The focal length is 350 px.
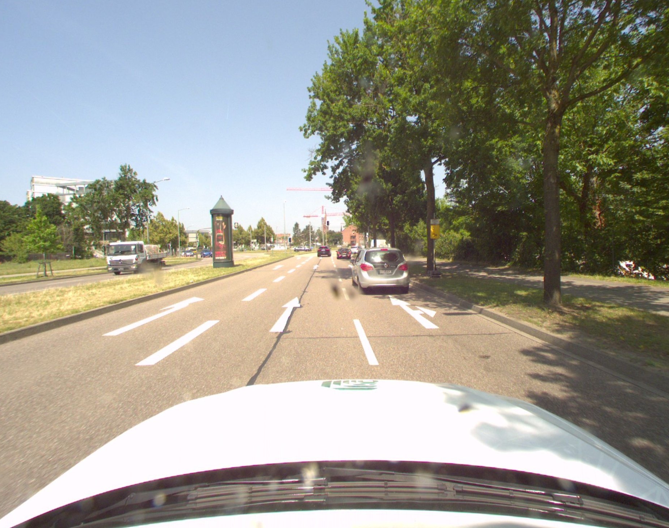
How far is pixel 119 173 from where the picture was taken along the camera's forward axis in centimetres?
3560

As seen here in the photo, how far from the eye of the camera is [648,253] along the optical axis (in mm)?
12253

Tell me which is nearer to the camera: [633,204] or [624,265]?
[633,204]

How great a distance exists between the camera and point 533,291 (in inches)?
405

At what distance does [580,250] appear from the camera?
48.7ft

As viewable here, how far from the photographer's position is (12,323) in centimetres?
681

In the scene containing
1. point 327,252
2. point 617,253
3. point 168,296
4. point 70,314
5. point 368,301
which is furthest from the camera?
point 327,252

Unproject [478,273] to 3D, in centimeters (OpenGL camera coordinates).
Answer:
(713, -46, -1716)

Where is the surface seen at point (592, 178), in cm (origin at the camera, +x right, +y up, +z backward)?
(1219, 401, -1602)

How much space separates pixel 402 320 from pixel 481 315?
76.7 inches

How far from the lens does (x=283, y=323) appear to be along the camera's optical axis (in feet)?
24.0

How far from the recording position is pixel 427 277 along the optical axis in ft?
51.8

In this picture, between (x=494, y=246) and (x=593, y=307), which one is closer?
(x=593, y=307)

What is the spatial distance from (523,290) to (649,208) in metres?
5.61

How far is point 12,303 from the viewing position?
30.7ft

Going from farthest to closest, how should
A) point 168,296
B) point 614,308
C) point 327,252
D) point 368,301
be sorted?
1. point 327,252
2. point 168,296
3. point 368,301
4. point 614,308

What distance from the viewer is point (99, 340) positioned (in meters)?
6.18

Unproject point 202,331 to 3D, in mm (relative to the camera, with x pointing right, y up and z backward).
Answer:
(-2467, -1245, -6748)

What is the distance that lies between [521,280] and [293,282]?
958 centimetres

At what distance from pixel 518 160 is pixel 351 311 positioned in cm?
1185

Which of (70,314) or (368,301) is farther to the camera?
(368,301)

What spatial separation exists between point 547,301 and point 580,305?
92 cm

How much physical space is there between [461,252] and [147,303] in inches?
869
